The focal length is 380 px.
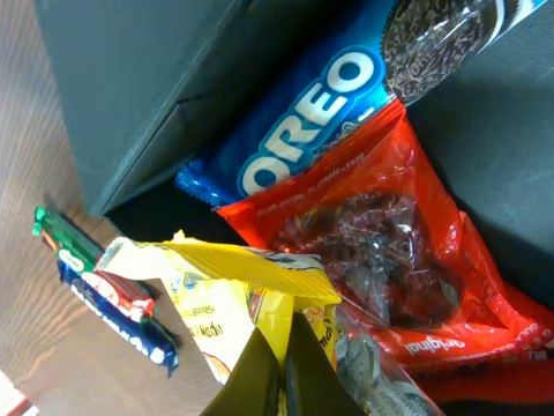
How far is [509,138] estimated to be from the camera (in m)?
0.154

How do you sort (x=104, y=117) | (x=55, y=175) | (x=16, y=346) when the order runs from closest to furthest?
(x=104, y=117), (x=55, y=175), (x=16, y=346)

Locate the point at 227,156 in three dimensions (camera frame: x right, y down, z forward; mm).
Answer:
(-24, -25, 181)

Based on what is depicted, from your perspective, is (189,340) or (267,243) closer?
(267,243)

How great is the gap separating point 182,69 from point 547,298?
188 millimetres

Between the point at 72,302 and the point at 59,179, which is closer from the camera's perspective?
the point at 59,179

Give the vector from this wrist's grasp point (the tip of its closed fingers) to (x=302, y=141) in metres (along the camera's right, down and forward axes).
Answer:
(0.011, -0.062, 0.062)

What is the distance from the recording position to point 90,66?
0.164m

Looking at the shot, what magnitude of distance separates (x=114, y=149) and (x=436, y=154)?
0.457 ft

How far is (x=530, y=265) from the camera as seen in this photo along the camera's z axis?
0.172 meters

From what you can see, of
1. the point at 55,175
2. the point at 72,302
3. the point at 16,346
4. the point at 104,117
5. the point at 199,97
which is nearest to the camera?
the point at 199,97

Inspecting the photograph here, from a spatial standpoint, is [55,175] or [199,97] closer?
[199,97]

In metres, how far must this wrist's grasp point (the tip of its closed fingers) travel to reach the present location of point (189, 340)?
0.265

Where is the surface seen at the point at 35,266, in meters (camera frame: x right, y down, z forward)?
(-0.268, 0.065, 0.413)

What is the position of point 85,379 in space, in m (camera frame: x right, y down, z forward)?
(-0.253, 0.227, 0.493)

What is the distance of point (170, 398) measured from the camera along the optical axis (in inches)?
15.93

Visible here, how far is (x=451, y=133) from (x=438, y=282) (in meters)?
0.065

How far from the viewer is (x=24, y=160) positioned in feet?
1.075

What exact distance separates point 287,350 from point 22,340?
0.623 m

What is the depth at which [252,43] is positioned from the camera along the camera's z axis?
122mm

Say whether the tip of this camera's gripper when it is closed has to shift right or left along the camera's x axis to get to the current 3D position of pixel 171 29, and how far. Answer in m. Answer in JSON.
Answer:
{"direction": "left", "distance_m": 0.033}

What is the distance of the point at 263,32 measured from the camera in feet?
0.398

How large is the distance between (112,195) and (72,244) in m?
0.198

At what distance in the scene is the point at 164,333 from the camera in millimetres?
340

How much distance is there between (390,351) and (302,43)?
15.2cm

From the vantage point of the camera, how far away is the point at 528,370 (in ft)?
0.529

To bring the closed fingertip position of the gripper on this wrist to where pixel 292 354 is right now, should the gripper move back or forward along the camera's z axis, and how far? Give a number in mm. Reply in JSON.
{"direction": "back", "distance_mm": 23}
